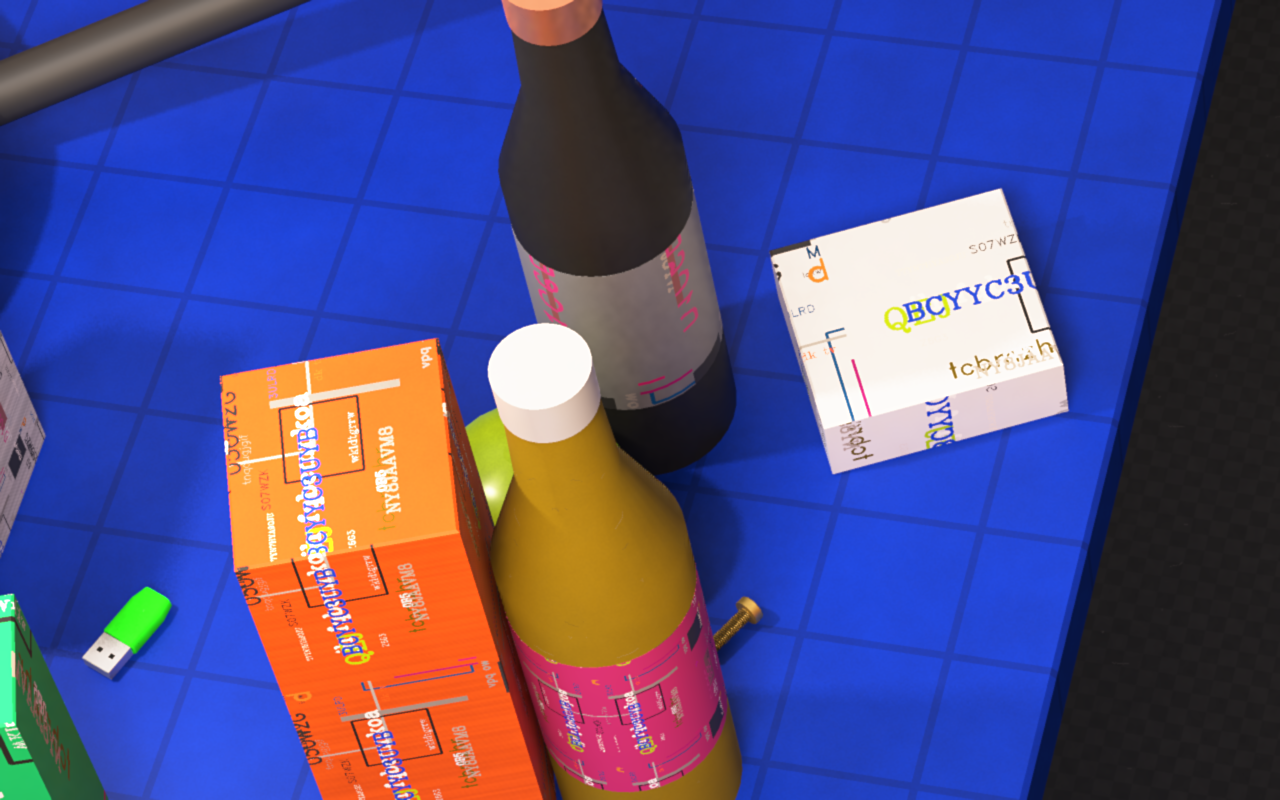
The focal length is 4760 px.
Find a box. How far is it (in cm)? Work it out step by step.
Position in the image: (919, 331)
Opposite edges: (799, 362), (1039, 298)
Size in the image = √((1039 - 799)² + (362 - 298)²) = 248 px
True size ≈ 8.4 cm
Depth = focal length · true size / size in the image = 4760 · 8.4 / 248 = 161.2 cm
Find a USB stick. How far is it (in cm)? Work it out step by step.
Position in the image: (127, 632)
Opposite edges: (95, 669), (160, 594)
Size in the image = √((160 - 95)² + (669 - 594)²) = 99 px
True size ≈ 3.4 cm
Depth = focal length · true size / size in the image = 4760 · 3.4 / 99 = 163.5 cm
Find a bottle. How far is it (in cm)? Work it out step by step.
Position in the image: (603, 592)
Opposite edges: (500, 595), (690, 548)
Size in the image = √((690 - 500)² + (595 - 548)²) = 196 px
True size ≈ 5.9 cm
Depth = focal length · true size / size in the image = 4760 · 5.9 / 196 = 143.3 cm
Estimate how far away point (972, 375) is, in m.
1.584
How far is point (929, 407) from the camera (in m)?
1.585
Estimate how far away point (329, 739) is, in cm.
145.0
